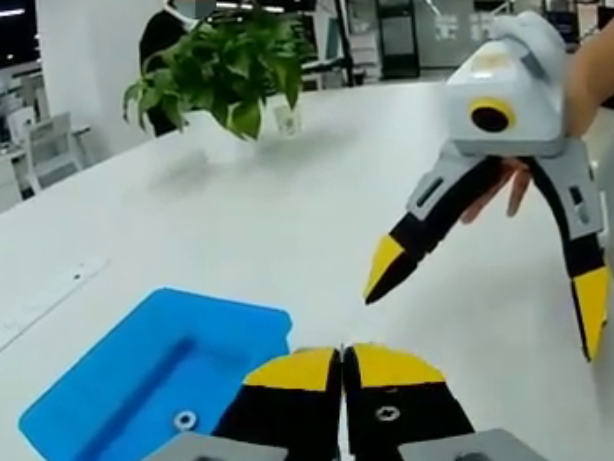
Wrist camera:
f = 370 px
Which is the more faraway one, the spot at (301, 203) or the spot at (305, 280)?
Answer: the spot at (301, 203)
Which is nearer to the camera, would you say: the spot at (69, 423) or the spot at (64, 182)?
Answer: the spot at (69, 423)
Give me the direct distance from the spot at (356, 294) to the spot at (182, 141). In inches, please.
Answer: 38.6 in
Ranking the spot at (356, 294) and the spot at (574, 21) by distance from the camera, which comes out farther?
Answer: the spot at (574, 21)
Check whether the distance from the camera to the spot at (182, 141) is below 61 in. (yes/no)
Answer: yes
